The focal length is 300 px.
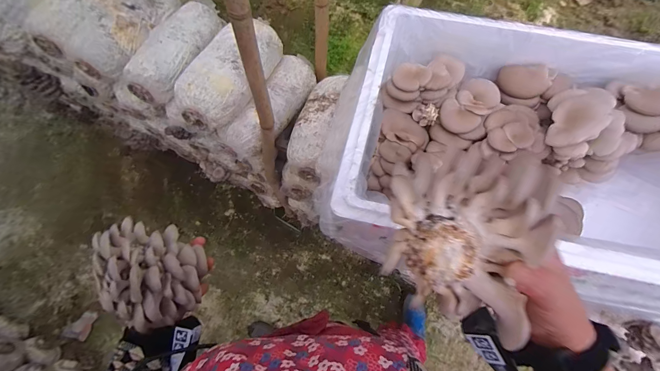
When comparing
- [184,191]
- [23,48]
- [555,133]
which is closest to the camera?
[555,133]

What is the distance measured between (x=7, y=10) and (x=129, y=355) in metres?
1.098

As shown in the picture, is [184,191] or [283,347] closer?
[283,347]

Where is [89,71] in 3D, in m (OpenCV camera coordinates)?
(-0.643, -0.304, 0.806)

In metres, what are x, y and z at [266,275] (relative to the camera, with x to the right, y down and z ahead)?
(-0.283, 0.399, 1.343)

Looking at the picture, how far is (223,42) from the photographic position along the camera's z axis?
0.757 m

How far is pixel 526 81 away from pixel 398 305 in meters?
0.994

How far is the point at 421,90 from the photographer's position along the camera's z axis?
0.541 metres

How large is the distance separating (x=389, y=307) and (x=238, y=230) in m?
0.760

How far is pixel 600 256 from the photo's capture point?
363 mm

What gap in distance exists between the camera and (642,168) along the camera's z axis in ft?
1.748

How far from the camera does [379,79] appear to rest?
48.3cm

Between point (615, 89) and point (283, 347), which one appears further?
point (615, 89)

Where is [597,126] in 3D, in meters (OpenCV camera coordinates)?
(0.410, -0.090, 0.463)

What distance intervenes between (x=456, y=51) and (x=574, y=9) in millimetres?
1926

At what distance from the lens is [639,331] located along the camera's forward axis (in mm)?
643

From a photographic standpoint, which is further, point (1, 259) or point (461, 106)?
point (1, 259)

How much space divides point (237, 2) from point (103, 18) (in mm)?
610

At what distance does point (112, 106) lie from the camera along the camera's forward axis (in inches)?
43.32

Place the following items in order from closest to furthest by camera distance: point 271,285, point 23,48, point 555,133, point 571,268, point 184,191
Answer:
point 571,268, point 555,133, point 23,48, point 271,285, point 184,191

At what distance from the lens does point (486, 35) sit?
21.34 inches

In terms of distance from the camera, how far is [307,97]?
0.873m

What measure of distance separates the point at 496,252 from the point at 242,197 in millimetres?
1351
